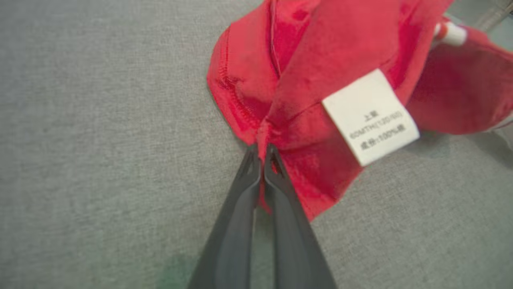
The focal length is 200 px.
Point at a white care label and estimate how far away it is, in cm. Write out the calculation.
Pixel: (370, 116)
Opposite edges: (350, 84), (392, 151)
Apparent span = √((392 - 350)² + (151 - 84)²) = 79 px
Real span ≈ 3.1 cm
Distance from the camera = focal length × real span / apparent span = 200 × 3.1 / 79 = 7.8 cm
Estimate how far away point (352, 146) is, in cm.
7.5
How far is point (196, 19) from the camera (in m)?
0.17
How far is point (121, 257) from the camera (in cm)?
8.1
